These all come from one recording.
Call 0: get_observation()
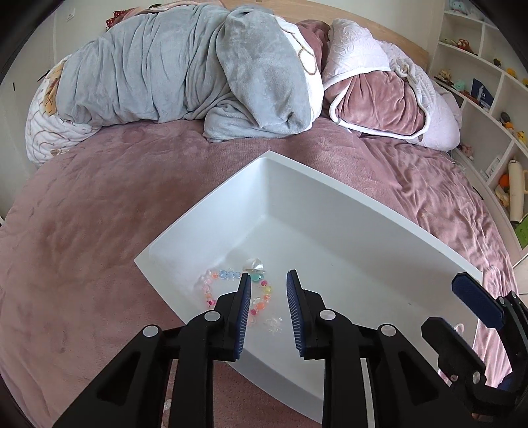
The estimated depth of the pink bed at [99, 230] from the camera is 26.9 cm.
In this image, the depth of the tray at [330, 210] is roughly 20.6 cm.
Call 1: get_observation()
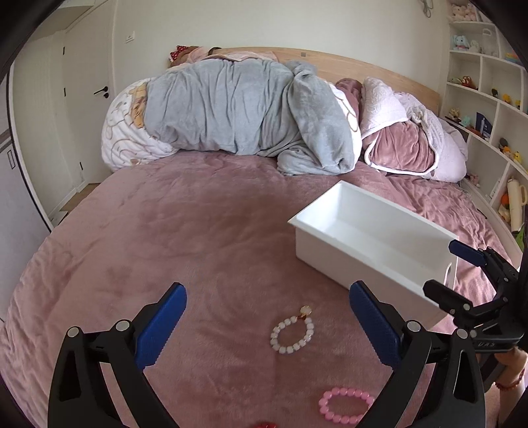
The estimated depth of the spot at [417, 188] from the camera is 69.4 cm.
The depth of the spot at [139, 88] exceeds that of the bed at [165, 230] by 13.9 cm.
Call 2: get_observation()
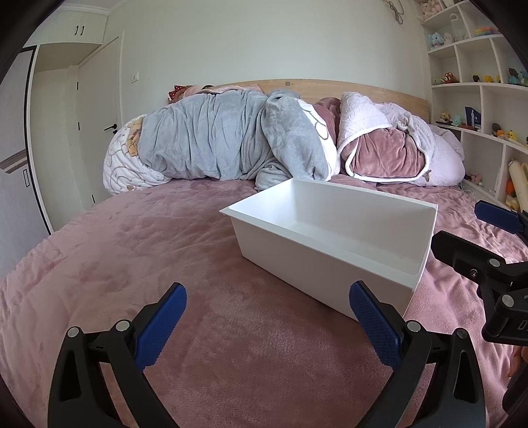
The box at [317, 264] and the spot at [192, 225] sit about 37.6 cm from each other.
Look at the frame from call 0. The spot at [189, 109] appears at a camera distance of 49.4 cm.
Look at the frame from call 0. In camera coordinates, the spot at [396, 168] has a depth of 47.9 cm.
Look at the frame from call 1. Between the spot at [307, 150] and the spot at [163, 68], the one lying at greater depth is the spot at [163, 68].
